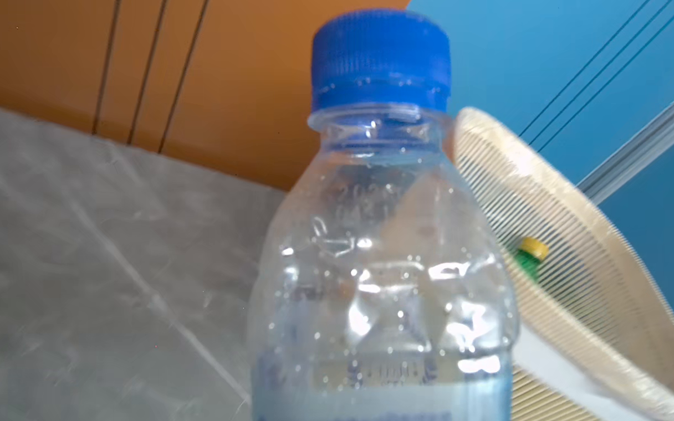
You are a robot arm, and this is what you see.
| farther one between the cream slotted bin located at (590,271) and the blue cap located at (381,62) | the cream slotted bin |
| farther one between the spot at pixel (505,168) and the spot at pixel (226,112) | the spot at pixel (226,112) |
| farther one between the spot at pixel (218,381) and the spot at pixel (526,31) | the spot at pixel (526,31) |
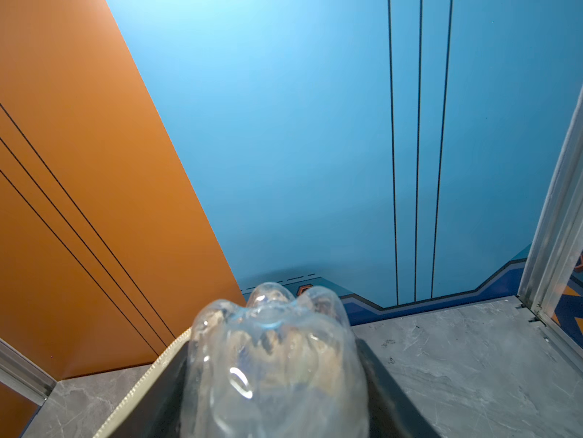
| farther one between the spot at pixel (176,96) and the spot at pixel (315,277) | the spot at pixel (315,277) |
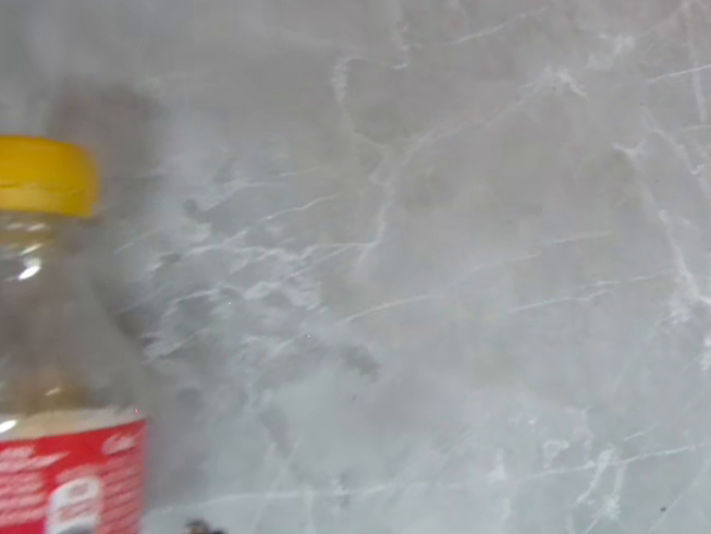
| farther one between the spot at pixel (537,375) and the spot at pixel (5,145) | the spot at pixel (537,375) |
